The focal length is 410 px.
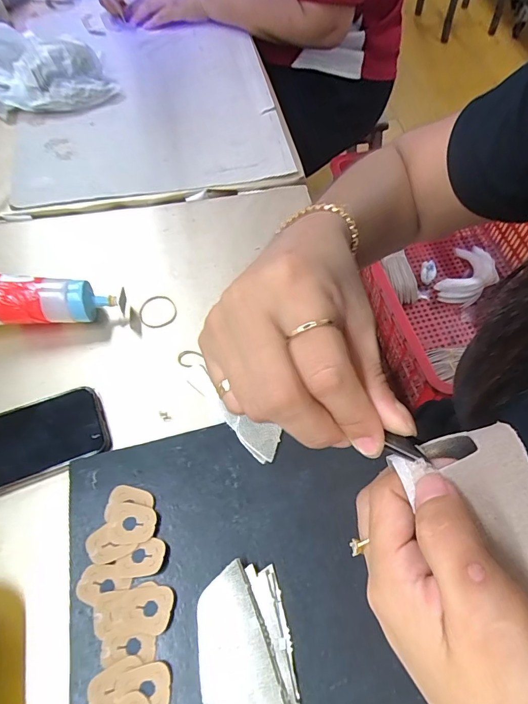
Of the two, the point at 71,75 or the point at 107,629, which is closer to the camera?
the point at 107,629

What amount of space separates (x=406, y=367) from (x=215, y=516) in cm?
51.9

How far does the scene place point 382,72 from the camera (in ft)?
2.987

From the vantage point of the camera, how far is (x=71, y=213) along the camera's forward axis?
612mm

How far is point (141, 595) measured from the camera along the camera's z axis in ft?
1.044

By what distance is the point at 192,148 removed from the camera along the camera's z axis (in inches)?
26.62

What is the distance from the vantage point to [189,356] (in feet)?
1.548

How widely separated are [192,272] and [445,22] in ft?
8.372

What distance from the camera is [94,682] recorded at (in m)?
0.286

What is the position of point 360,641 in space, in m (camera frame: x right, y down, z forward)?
(0.077, 0.232, 0.289)

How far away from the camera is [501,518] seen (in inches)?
5.89

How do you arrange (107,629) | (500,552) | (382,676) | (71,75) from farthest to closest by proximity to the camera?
(71,75) > (107,629) > (382,676) > (500,552)

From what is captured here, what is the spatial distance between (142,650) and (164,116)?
724mm

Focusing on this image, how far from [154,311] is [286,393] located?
1.287ft

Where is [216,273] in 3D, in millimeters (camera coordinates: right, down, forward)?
(-55, -92, 541)

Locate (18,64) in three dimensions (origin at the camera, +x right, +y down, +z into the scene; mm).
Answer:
(-346, -405, 706)

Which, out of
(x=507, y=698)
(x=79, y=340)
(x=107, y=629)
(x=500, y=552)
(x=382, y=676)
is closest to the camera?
(x=507, y=698)

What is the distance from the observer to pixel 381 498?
15.5 centimetres

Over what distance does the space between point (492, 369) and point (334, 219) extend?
125mm

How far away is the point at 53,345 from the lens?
495 millimetres

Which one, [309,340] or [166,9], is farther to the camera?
[166,9]

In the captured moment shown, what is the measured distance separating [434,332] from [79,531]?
778 mm

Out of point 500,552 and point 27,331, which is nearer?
point 500,552
